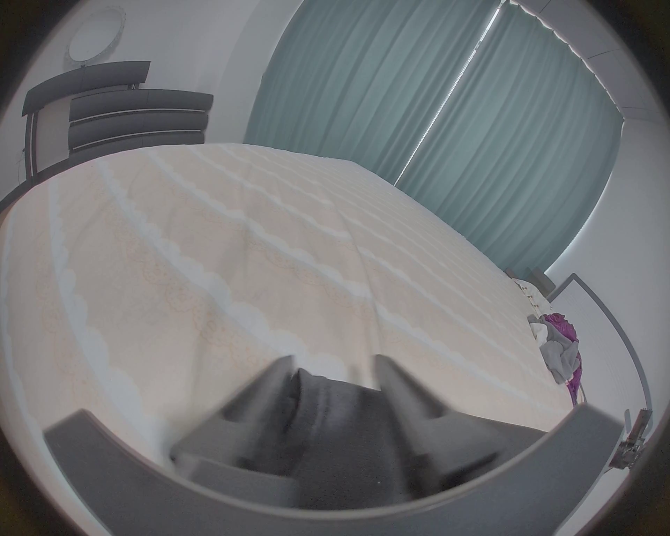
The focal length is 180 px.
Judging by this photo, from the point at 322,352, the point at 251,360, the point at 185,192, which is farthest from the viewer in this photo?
the point at 185,192

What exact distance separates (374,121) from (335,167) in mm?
986

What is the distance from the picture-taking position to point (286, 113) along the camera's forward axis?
134.1cm

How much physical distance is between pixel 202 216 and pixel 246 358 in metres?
0.134

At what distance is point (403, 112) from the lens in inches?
41.02

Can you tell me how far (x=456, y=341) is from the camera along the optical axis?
17.4cm

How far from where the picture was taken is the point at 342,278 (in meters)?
0.162

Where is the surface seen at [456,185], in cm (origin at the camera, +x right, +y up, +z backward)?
(93.7, 63.8, -115.5)

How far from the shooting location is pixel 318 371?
0.095m

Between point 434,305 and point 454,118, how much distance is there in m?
1.535

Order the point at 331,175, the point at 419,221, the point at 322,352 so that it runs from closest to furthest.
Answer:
the point at 322,352 < the point at 331,175 < the point at 419,221

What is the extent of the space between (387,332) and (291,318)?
0.080 m

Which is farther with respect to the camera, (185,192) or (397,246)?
(397,246)

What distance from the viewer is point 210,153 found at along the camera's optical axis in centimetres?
25.2

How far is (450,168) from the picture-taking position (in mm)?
1113

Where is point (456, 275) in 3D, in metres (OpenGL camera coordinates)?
(0.260, -0.015, -0.340)

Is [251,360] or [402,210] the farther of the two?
[402,210]

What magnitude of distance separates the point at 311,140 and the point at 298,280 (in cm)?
172.4

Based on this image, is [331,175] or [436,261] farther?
[331,175]

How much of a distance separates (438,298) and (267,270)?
0.717 feet

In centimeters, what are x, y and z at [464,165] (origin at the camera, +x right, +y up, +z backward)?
(97.3, 77.1, -106.0)

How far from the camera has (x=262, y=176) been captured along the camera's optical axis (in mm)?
263

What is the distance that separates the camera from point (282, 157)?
41.4cm
